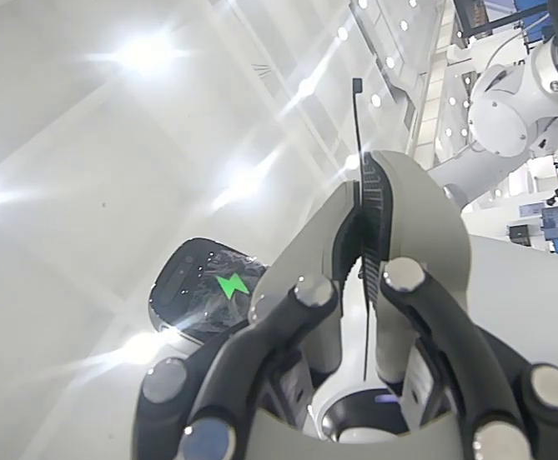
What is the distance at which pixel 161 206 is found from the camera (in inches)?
140.65

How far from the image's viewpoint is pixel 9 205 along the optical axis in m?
2.891

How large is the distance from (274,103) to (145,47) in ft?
4.758

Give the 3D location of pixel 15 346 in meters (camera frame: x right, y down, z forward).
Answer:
(-1.691, 0.754, 2.923)

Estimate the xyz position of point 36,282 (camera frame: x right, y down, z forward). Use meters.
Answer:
(-1.613, 0.349, 2.998)

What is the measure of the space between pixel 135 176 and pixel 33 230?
2.662 ft

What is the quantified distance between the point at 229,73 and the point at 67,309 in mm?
2514

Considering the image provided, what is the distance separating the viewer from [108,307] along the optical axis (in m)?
3.298

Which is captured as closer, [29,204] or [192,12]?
[29,204]

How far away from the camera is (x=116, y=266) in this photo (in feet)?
10.936

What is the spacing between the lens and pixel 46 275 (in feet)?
9.953

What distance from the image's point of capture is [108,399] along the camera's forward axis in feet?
10.864

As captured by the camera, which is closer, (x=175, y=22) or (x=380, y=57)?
(x=175, y=22)

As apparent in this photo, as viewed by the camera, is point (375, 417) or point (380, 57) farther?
point (380, 57)

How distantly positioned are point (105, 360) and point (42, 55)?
228.8 centimetres

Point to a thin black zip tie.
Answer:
[356,115]

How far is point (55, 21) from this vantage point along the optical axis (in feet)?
9.996

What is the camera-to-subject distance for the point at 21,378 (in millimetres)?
2946
